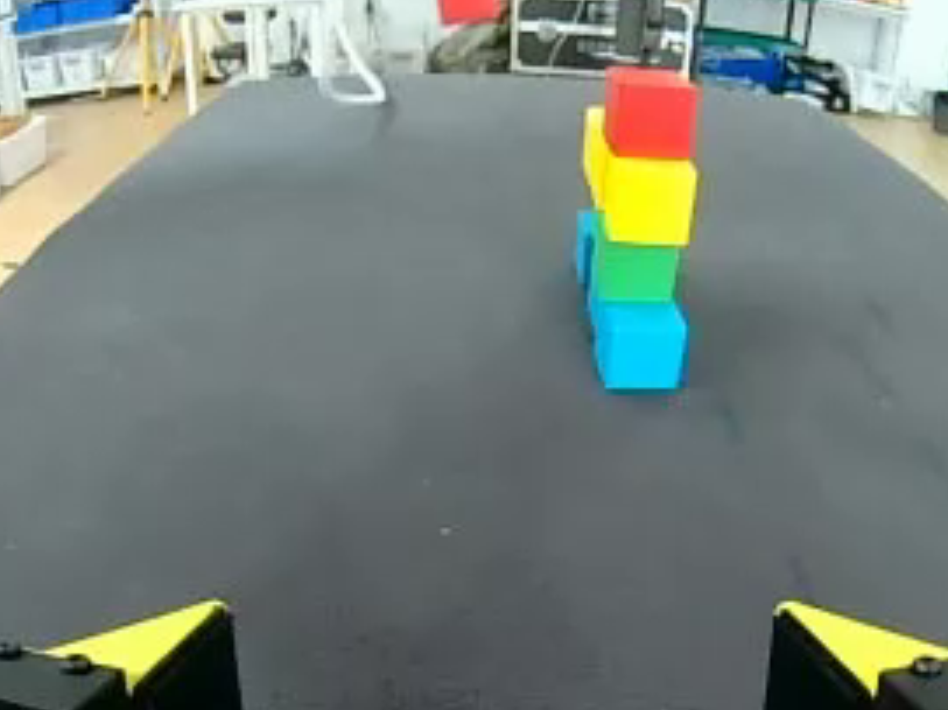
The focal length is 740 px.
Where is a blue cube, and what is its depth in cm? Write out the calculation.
Location: (634, 330)
Edges: (596, 346), (683, 346)
Span in the image = 683 - 596 = 87 px
True span ≈ 3.5 cm
Distance from the camera = focal length * true span / span in the image = 740 * 3.5 / 87 = 29.8 cm
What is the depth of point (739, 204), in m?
0.491
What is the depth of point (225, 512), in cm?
22.9
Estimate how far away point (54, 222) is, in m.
2.315
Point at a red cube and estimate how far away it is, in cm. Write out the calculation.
Location: (652, 103)
Edges: (605, 110), (693, 116)
Span in the image = sqrt((693 - 605)^2 + (116 - 110)^2) = 88 px
True span ≈ 3.3 cm
Distance from the camera = focal length * true span / span in the image = 740 * 3.3 / 88 = 27.8 cm
